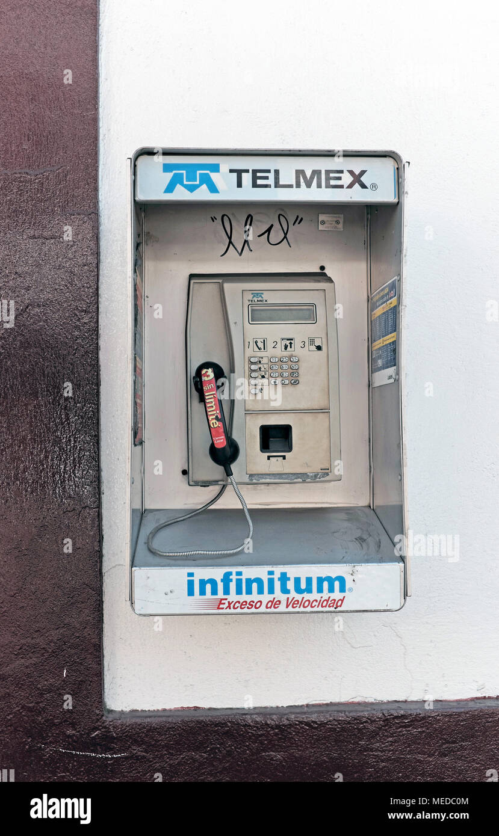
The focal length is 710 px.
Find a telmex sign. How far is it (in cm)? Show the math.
Pixel: (265, 178)
Opposite edges: (135, 178), (396, 178)
Span in the image = 396 - 135 = 261 px
Physical span ~ 44.7 cm
Depth = focal length * physical span / span in the image = 710 * 44.7 / 261 = 121.6 cm
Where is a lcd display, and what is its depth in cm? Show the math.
Pixel: (282, 313)
Opposite edges: (250, 313), (315, 313)
Span in the image = 315 - 250 = 65 px
Physical span ~ 12.5 cm
Depth = focal length * physical span / span in the image = 710 * 12.5 / 65 = 136.5 cm
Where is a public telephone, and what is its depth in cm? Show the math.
Pixel: (268, 383)
Opposite edges: (265, 610), (271, 152)
Span in the image = sqrt((271 - 265)**2 + (610 - 152)**2) = 458 px
Physical span ~ 87.7 cm
Depth = focal length * physical span / span in the image = 710 * 87.7 / 458 = 136.0 cm
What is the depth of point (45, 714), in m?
1.543
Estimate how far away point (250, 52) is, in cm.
152.5
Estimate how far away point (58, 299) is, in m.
1.527
